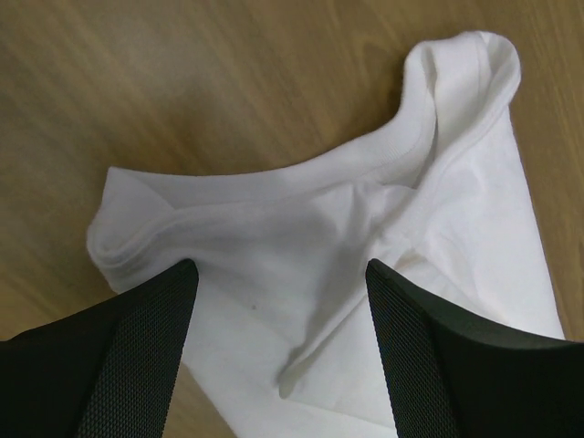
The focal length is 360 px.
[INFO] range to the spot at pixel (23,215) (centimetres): 13
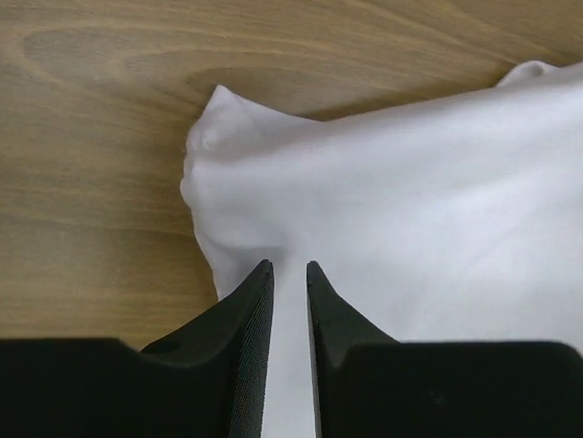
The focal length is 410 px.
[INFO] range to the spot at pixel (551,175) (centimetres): 19
